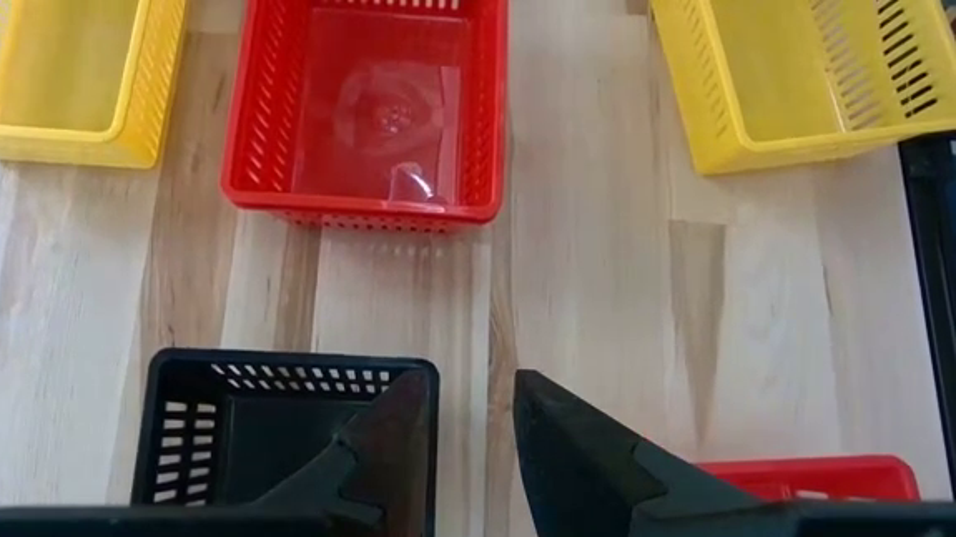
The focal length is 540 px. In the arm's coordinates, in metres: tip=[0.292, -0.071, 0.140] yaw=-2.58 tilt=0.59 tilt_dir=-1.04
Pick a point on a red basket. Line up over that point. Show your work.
Red basket: pixel (366, 148)
Going straight down, the gripper lands at: (442, 422)
Error right in the picture ≈ -0.041 m
Error up in the picture ≈ 0.144 m
Picture right, in the arm's axes = (cos(yaw), sin(yaw)) = (cos(-2.58), sin(-2.58)) = (-0.846, -0.533)
Picture up, in the arm's axes = (-sin(yaw), cos(yaw)) = (0.533, -0.846)
Move = error right · picture right + error up · picture up = -0.041 · (-0.846, -0.533) + 0.144 · (0.533, -0.846) = (0.111, -0.100) m
New position = tip + move = (0.292, -0.071) + (0.111, -0.100) = (0.403, -0.171) m
Length of the move = √(0.111² + (-0.100)²) = 0.149 m
Lined up already (within 0.02 m)? 0.149 ≥ 0.02, so no
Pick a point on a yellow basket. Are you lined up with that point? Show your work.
Yellow basket: pixel (34, 77)
Going straight down, the gripper lands at: (442, 422)
Error right in the picture ≈ -0.225 m
Error up in the picture ≈ 0.184 m
Picture right, in the arm's axes = (cos(yaw), sin(yaw)) = (cos(-2.58), sin(-2.58)) = (-0.846, -0.533)
Picture up, in the arm's axes = (-sin(yaw), cos(yaw)) = (0.533, -0.846)
Move = error right · picture right + error up · picture up = -0.225 · (-0.846, -0.533) + 0.184 · (0.533, -0.846) = (0.288, -0.036) m
New position = tip + move = (0.292, -0.071) + (0.288, -0.036) = (0.580, -0.107) m
Length of the move = √(0.288² + (-0.036)²) = 0.290 m
Lined up (within 0.02 m)? 0.290 ≥ 0.02, so no
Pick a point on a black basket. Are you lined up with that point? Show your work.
Black basket: pixel (248, 409)
Going straight down, the gripper lands at: (442, 422)
Error right in the picture ≈ -0.095 m
Error up in the picture ≈ 0.005 m
Picture right, in the arm's axes = (cos(yaw), sin(yaw)) = (cos(-2.58), sin(-2.58)) = (-0.846, -0.533)
Picture up, in the arm's axes = (-sin(yaw), cos(yaw)) = (0.533, -0.846)
Move = error right · picture right + error up · picture up = -0.095 · (-0.846, -0.533) + 0.005 · (0.533, -0.846) = (0.083, 0.046) m
New position = tip + move = (0.292, -0.071) + (0.083, 0.046) = (0.375, -0.025) m
Length of the move = √(0.083² + 0.046²) = 0.095 m
Lined up (within 0.02 m)? 0.095 ≥ 0.02, so no
